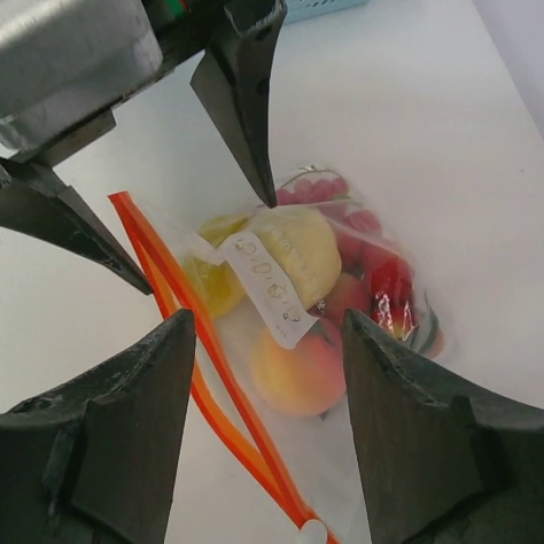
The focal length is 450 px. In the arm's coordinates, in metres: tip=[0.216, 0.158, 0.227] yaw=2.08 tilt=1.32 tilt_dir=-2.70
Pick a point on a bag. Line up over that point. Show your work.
Bag: pixel (267, 279)
Going straight down, the gripper lands at: (188, 401)
Error right in the image ≈ 0.032 m
Error up in the image ≈ 0.062 m
Image right, in the arm's axes = (cos(yaw), sin(yaw)) = (cos(2.08), sin(2.08)) = (-0.487, 0.873)
Image up, in the arm's axes = (-sin(yaw), cos(yaw)) = (-0.873, -0.487)
Move = error right · image right + error up · image up = 0.032 · (-0.487, 0.873) + 0.062 · (-0.873, -0.487) = (-0.070, -0.002) m
Target = tip + move = (0.216, 0.158) + (-0.070, -0.002) = (0.146, 0.156) m
Length of the move = √((-0.070)² + (-0.002)²) = 0.070 m
Lined up before moving (within 0.02 m)? 0.070 ≥ 0.02, so no
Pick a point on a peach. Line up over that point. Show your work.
Peach: pixel (298, 380)
Going straight down, the gripper lands at: (188, 401)
Error right in the image ≈ 0.068 m
Error up in the image ≈ 0.009 m
Image right, in the arm's axes = (cos(yaw), sin(yaw)) = (cos(2.08), sin(2.08)) = (-0.487, 0.873)
Image up, in the arm's axes = (-sin(yaw), cos(yaw)) = (-0.873, -0.487)
Move = error right · image right + error up · image up = 0.068 · (-0.487, 0.873) + 0.009 · (-0.873, -0.487) = (-0.041, 0.055) m
Target = tip + move = (0.216, 0.158) + (-0.041, 0.055) = (0.175, 0.213) m
Length of the move = √((-0.041)² + 0.055²) = 0.069 m
Lined up before moving (within 0.02 m)? 0.069 ≥ 0.02, so no
